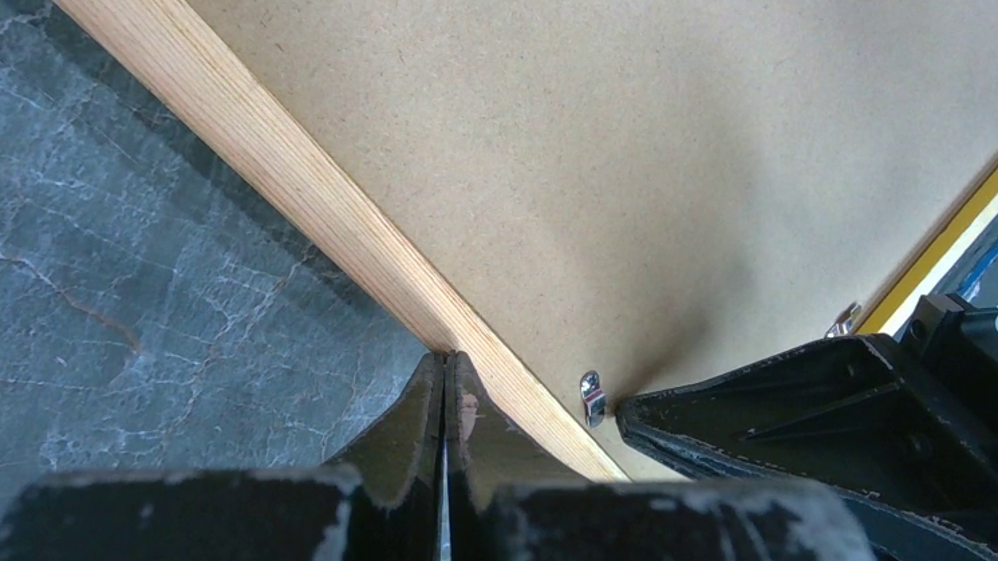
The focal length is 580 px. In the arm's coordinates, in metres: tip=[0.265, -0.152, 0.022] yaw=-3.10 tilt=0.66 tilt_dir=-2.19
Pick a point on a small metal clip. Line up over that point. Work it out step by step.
Small metal clip: pixel (594, 396)
Spot straight below the gripper: (414, 335)
Offset right in the picture ≈ 0.062 m
Offset up in the picture ≈ -0.033 m
Picture right, in the arm's axes = (cos(yaw), sin(yaw)) = (cos(-3.10), sin(-3.10)) = (-0.999, -0.042)
Picture up, in the arm's axes = (-sin(yaw), cos(yaw)) = (0.042, -0.999)
Move = offset right * picture right + offset up * picture up = 0.062 * (-0.999, -0.042) + (-0.033) * (0.042, -0.999) = (-0.063, 0.030) m
Goal = tip + move = (0.265, -0.152) + (-0.063, 0.030) = (0.202, -0.122) m
Length of the move = sqrt((-0.063)^2 + 0.030^2) = 0.070 m
Already lined up (within 0.02 m)? 0.070 >= 0.02, so no
